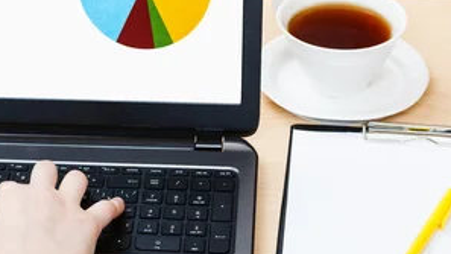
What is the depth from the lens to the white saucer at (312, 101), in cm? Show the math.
Opposite edges: (262, 76), (430, 80)
Physical span across the view ≈ 16.6 cm
Span in pixels = √((430 − 262)² + (80 − 76)²) = 168 px
Focal length ≈ 970 px
Depth = focal length × physical span / span in pixels = 970 × 16.6 / 168 = 95.8 cm
